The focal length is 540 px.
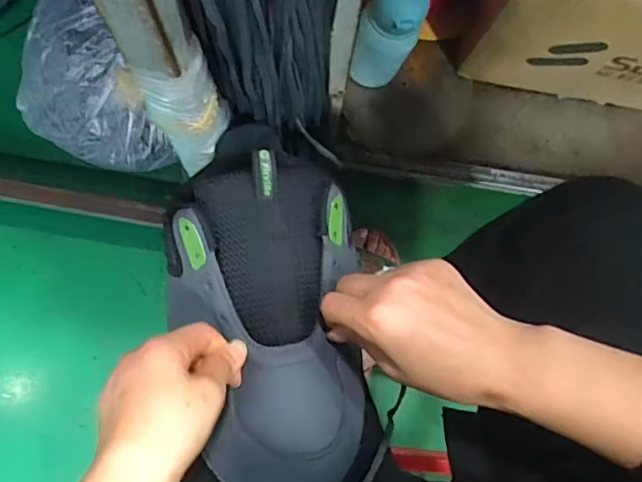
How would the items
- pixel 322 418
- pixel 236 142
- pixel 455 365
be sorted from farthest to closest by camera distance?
1. pixel 236 142
2. pixel 322 418
3. pixel 455 365

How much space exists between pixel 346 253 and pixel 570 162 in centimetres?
58.1

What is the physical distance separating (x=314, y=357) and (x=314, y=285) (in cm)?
4.9

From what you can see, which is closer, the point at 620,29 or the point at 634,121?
the point at 620,29

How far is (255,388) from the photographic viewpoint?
0.355m

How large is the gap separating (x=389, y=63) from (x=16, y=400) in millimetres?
757

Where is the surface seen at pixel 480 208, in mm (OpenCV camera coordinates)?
(253, -52, 880)

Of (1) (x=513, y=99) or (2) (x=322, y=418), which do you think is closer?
(2) (x=322, y=418)

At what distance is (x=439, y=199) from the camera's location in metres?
0.929

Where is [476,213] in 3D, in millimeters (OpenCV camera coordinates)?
(246, -43, 875)

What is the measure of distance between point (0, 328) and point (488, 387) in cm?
81.0

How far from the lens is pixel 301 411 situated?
355 millimetres

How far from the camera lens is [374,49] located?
28.40 inches

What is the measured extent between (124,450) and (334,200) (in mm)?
207

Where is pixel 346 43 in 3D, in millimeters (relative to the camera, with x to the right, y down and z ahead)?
(21, -172, 474)

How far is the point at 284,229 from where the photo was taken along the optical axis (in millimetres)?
369

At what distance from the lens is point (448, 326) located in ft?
1.031

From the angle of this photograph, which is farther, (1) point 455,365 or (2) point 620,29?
(2) point 620,29

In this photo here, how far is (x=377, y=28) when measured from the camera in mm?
672

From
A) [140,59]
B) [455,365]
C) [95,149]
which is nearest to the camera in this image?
[140,59]

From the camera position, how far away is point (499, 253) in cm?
52.6

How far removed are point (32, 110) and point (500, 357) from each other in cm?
79.4

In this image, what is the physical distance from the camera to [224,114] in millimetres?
396
